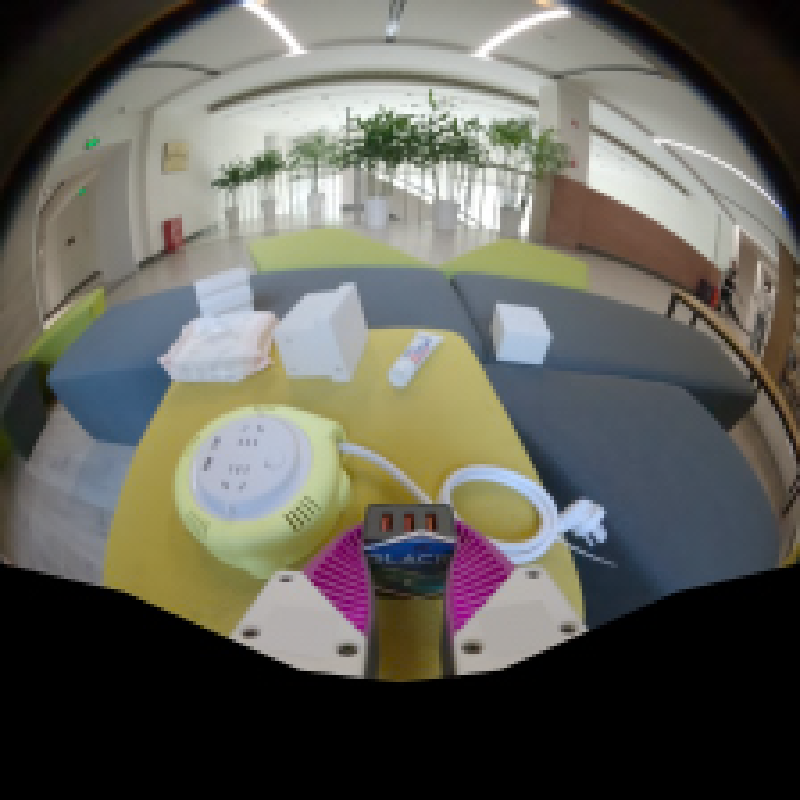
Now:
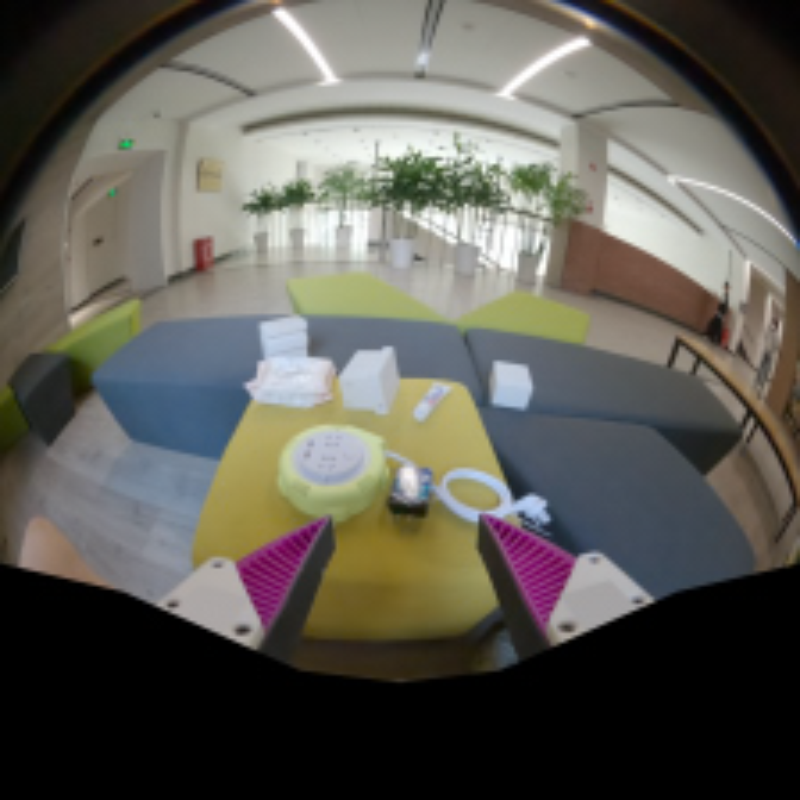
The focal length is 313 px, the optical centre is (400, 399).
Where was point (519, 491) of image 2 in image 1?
[551, 483]
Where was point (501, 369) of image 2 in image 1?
[507, 313]
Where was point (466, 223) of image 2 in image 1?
[443, 180]
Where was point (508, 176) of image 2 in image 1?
[487, 132]
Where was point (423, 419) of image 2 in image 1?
[404, 385]
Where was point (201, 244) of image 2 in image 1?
[170, 225]
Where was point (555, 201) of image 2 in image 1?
[537, 155]
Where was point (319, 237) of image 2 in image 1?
[291, 206]
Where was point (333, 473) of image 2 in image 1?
[244, 498]
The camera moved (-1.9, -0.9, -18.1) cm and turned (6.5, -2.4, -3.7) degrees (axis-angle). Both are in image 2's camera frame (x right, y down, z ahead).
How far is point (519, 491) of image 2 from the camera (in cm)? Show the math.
Same point in image 1: (551, 483)
Lens distortion: too large to triangulate
Estimated depth ≈ 48.6 cm
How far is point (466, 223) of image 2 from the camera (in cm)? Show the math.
Same point in image 1: (443, 180)
Lens distortion: too large to triangulate
Estimated depth ≈ 415.6 cm
